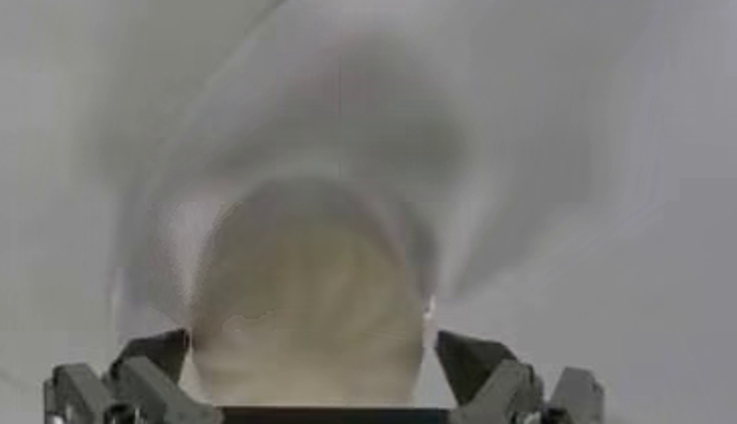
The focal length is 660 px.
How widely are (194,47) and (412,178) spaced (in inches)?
3.75

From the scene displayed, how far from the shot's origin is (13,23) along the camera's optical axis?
23.1 cm

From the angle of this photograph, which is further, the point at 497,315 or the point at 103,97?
the point at 497,315

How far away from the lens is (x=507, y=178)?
0.256 m

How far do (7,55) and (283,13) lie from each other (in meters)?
0.108

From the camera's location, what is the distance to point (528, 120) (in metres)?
0.253

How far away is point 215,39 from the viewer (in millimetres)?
241

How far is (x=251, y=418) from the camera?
0.531 ft

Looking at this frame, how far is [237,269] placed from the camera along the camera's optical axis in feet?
0.779

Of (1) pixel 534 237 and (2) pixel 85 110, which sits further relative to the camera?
(1) pixel 534 237

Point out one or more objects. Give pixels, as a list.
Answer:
- bun [307,301]

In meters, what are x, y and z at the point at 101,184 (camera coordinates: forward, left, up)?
(0.240, 0.101, 0.010)

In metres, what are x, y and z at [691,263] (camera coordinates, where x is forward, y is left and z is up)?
(0.267, -0.121, -0.019)

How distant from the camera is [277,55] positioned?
0.739 feet

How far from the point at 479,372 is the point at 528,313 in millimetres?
69

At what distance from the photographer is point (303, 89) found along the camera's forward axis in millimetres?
232

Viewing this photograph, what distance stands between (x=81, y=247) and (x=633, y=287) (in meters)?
0.210
